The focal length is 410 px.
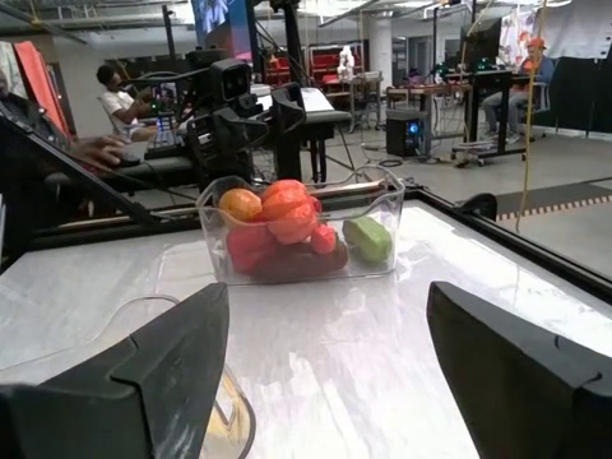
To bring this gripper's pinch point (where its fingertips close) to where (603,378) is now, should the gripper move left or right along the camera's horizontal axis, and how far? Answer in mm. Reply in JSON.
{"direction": "right", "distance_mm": 37}

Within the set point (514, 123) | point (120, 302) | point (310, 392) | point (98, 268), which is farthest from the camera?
point (514, 123)

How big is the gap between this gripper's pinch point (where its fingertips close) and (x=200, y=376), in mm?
40

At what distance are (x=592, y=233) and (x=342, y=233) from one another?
8.684ft

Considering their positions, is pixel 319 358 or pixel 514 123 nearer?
pixel 319 358

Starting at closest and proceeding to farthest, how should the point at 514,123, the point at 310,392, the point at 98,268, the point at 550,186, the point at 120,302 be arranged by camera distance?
the point at 310,392
the point at 120,302
the point at 98,268
the point at 550,186
the point at 514,123

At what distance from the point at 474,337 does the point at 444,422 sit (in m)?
0.25

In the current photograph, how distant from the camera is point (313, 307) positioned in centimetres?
46.3

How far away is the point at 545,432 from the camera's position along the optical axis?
0.216ft

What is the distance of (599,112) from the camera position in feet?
14.57

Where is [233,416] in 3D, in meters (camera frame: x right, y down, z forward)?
(-0.055, 0.143, 0.311)

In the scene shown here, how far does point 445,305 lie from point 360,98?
15.751 ft

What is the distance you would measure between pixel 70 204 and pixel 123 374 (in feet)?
2.77

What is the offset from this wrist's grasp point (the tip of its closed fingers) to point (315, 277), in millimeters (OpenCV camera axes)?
(6, 43, 426)

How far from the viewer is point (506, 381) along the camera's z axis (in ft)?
0.24

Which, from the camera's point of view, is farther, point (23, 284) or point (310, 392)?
point (23, 284)

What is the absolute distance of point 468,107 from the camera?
4.22 meters

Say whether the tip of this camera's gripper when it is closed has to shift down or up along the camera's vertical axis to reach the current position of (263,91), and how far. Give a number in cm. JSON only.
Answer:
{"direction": "up", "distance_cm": 24.2}

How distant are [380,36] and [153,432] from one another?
494.5 cm

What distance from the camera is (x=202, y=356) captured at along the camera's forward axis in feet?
0.27

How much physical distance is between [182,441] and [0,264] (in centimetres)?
78.6

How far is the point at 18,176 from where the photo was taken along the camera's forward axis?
671 mm

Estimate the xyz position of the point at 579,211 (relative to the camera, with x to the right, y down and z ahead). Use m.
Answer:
(1.888, -0.128, 2.922)

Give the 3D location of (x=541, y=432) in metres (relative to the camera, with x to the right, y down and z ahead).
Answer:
(0.037, 0.032, 0.067)

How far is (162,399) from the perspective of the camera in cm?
6.5

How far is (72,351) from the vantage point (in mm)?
407

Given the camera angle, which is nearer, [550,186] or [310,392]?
[310,392]
